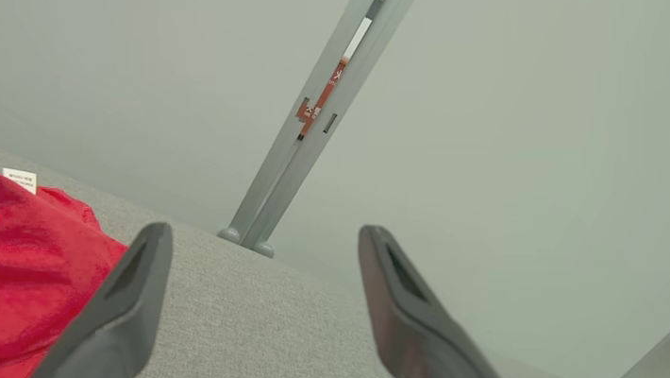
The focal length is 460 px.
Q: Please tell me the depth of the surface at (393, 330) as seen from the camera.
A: 8.6 cm
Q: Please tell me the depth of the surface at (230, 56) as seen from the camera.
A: 70.0 cm
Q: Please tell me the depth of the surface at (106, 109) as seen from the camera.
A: 68.3 cm
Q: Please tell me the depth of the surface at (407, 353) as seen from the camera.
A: 8.3 cm
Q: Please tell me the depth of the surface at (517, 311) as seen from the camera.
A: 104.8 cm
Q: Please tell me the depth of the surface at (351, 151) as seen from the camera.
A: 81.1 cm
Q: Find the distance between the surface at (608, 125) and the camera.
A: 90.3 cm
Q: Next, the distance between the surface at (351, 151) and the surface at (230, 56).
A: 25.7 cm
